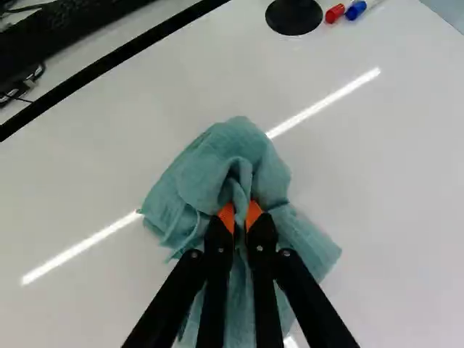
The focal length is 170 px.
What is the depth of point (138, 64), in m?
0.282
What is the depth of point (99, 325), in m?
0.195
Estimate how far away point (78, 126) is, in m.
0.264
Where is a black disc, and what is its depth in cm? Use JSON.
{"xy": [293, 17], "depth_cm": 27.1}
